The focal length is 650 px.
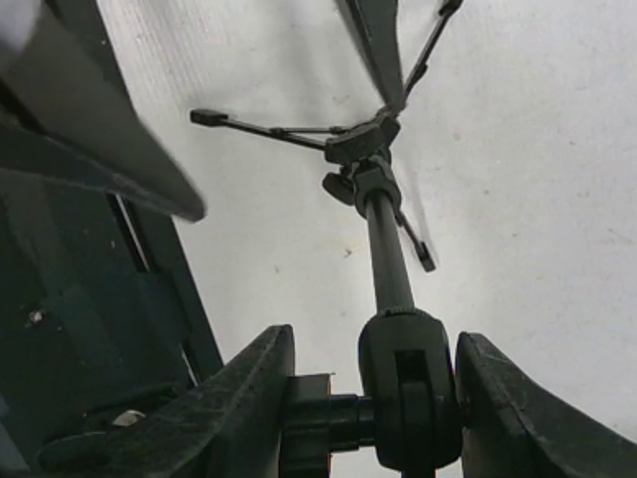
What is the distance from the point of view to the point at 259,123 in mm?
414

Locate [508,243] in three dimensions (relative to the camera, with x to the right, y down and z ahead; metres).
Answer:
(0.133, 0.003, 0.439)

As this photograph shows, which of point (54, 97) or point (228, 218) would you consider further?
point (228, 218)

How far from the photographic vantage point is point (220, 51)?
400 mm

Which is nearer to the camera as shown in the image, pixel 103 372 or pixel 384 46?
pixel 384 46

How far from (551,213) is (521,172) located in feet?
0.123

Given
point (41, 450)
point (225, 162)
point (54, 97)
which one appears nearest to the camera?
point (54, 97)

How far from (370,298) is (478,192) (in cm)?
10.6

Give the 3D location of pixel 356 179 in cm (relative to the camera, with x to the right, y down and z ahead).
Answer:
(1.5, -2.3, 25.6)

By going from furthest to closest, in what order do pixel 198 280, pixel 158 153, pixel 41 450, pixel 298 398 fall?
pixel 41 450 > pixel 198 280 > pixel 158 153 > pixel 298 398

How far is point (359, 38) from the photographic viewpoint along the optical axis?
16.7 cm

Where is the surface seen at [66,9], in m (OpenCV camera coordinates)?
(-0.146, -0.134, 0.396)

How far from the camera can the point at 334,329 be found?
46.4 cm

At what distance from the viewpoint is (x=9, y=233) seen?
44.0 centimetres

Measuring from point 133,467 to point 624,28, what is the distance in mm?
413

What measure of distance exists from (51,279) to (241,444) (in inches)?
15.65

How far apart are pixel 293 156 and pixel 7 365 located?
0.830 feet

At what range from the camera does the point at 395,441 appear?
123 mm

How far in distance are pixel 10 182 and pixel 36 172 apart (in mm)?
294

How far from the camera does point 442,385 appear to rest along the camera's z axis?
129 millimetres

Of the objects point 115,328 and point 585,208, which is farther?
point 115,328

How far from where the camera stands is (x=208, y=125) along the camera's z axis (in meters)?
0.411

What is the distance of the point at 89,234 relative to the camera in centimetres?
44.1
